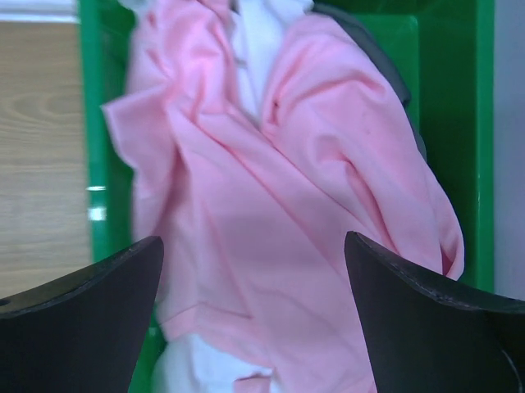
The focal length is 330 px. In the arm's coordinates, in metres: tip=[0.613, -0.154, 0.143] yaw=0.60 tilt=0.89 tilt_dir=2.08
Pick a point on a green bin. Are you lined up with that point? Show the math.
Green bin: at (451, 123)
Going straight down, the gripper lands at: (247, 231)
Offset right in the image ≈ 0.134 m
Offset up in the image ≈ 0.067 m
Image right, in the arm's axes = (cos(yaw), sin(yaw)) = (cos(0.60), sin(0.60)) = (0.825, 0.565)
Image up, in the arm's axes = (-sin(yaw), cos(yaw)) = (-0.565, 0.825)
Move = offset right * image right + offset up * image up = 0.134 * (0.825, 0.565) + 0.067 * (-0.565, 0.825) = (0.073, 0.131) m
Target = tip + move = (0.613, -0.154) + (0.073, 0.131) = (0.686, -0.023) m
Length of the move = sqrt(0.073^2 + 0.131^2) = 0.150 m
Lined up (within 0.02 m)? 0.150 >= 0.02, so no
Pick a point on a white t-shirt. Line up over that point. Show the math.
White t-shirt: at (258, 41)
Going straight down, the gripper lands at: (247, 231)
Offset right in the image ≈ 0.008 m
Offset up in the image ≈ 0.118 m
Image right, in the arm's axes = (cos(yaw), sin(yaw)) = (cos(0.60), sin(0.60)) = (0.825, 0.565)
Image up, in the arm's axes = (-sin(yaw), cos(yaw)) = (-0.565, 0.825)
Move = offset right * image right + offset up * image up = 0.008 * (0.825, 0.565) + 0.118 * (-0.565, 0.825) = (-0.060, 0.102) m
Target = tip + move = (0.613, -0.154) + (-0.060, 0.102) = (0.553, -0.052) m
Length of the move = sqrt((-0.060)^2 + 0.102^2) = 0.118 m
Lined up already (within 0.02 m)? 0.118 >= 0.02, so no
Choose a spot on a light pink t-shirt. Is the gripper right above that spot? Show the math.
Light pink t-shirt: at (279, 205)
Going straight down, the gripper lands at: (247, 231)
Offset right in the image ≈ 0.019 m
Offset up in the image ≈ 0.016 m
Image right, in the arm's axes = (cos(yaw), sin(yaw)) = (cos(0.60), sin(0.60)) = (0.825, 0.565)
Image up, in the arm's axes = (-sin(yaw), cos(yaw)) = (-0.565, 0.825)
Move = offset right * image right + offset up * image up = 0.019 * (0.825, 0.565) + 0.016 * (-0.565, 0.825) = (0.007, 0.024) m
Target = tip + move = (0.613, -0.154) + (0.007, 0.024) = (0.620, -0.130) m
Length of the move = sqrt(0.007^2 + 0.024^2) = 0.025 m
Lined up (within 0.02 m)? 0.025 >= 0.02, so no
